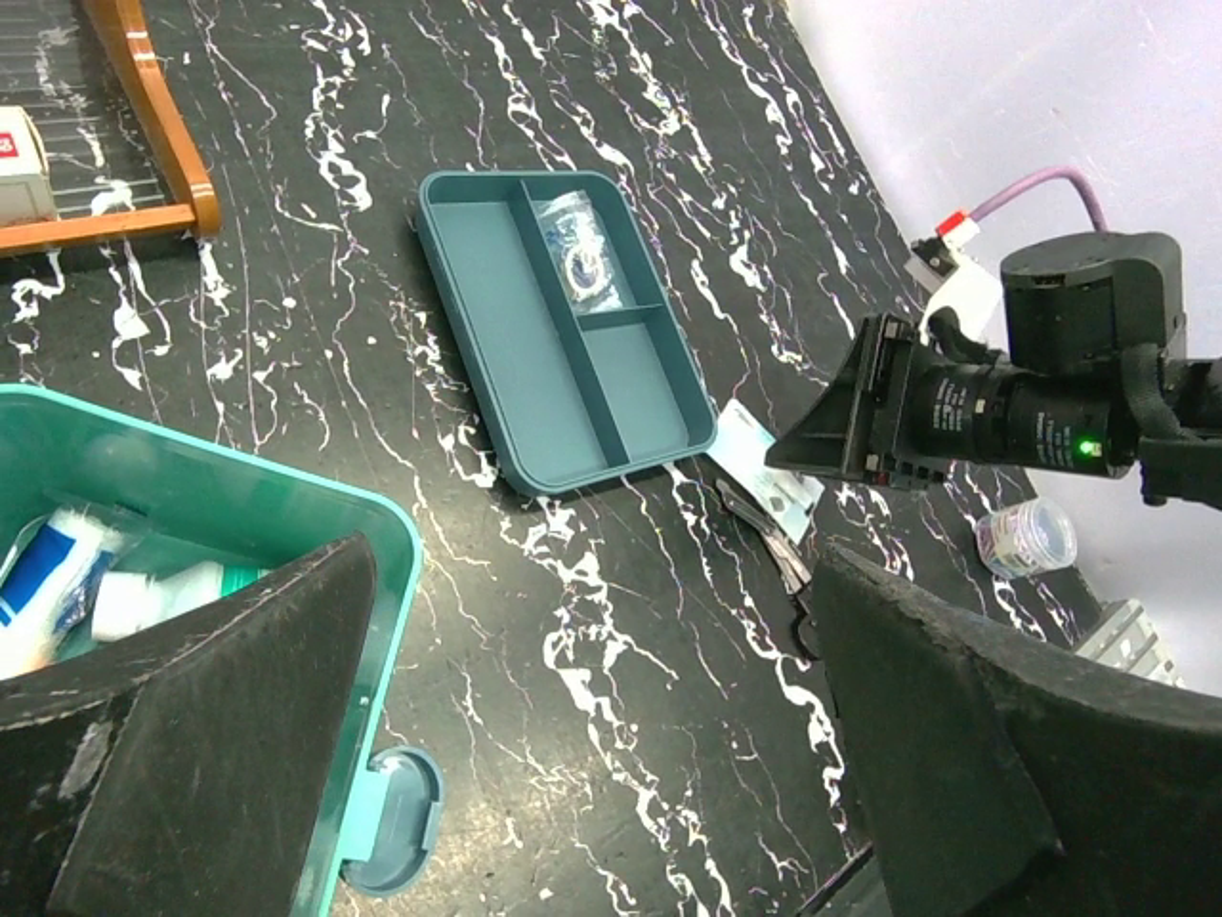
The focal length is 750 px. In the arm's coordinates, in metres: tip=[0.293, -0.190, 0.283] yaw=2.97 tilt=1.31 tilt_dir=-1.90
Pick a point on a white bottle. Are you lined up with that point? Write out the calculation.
White bottle: pixel (134, 602)
Going straight down, the gripper lands at: (393, 654)
Offset right in the image ~ -0.087 m
Offset up in the image ~ 0.026 m
Image right, in the arm's axes = (cos(yaw), sin(yaw)) = (cos(2.97), sin(2.97)) = (-0.985, 0.171)
Image up, in the arm's axes = (-sin(yaw), cos(yaw)) = (-0.171, -0.985)
Move = offset right * image right + offset up * image up = -0.087 * (-0.985, 0.171) + 0.026 * (-0.171, -0.985) = (0.081, -0.040) m
Target = tip + move = (0.293, -0.190) + (0.081, -0.040) = (0.374, -0.230) m
Length of the move = sqrt(0.081**2 + (-0.040)**2) = 0.090 m
Lined up (within 0.02 m)? 0.090 >= 0.02, so no
